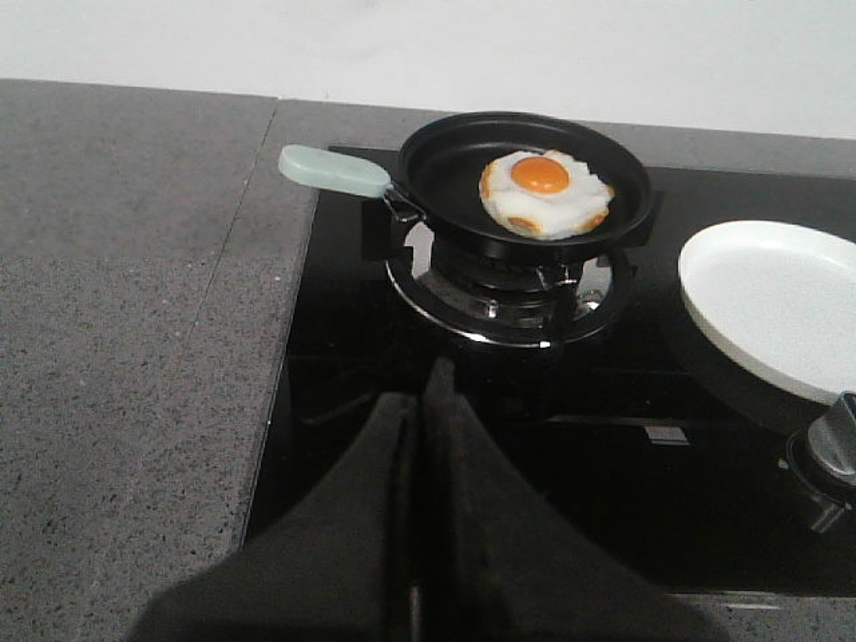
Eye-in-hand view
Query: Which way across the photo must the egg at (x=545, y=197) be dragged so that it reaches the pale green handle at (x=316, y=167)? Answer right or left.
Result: left
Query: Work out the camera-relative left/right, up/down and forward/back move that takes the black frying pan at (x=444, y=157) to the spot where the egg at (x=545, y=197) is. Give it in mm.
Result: right 65 millimeters; down 35 millimeters; back 42 millimeters
